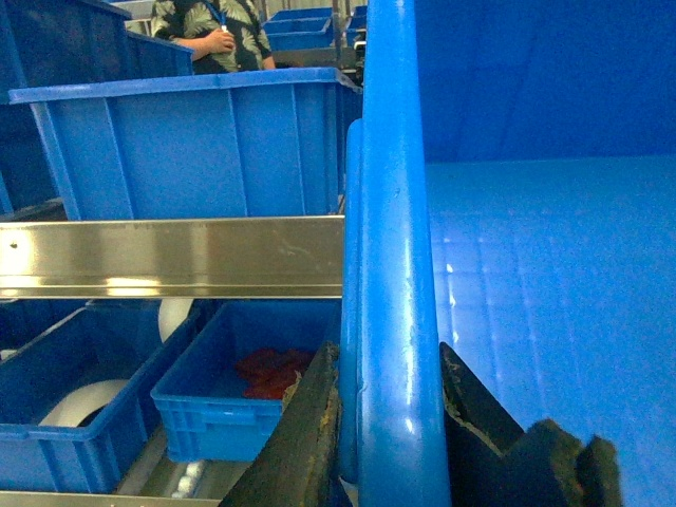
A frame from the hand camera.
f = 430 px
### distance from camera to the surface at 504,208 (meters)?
The camera is 0.275 m from the surface at 504,208.

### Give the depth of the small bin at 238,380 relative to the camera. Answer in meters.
Approximately 1.094 m.

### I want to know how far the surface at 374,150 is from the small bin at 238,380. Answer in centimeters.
Best guess: 108.2 cm.

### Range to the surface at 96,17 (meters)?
It's about 0.769 m away.

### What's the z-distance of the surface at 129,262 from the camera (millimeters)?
520 mm.

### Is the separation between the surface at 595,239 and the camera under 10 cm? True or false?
false

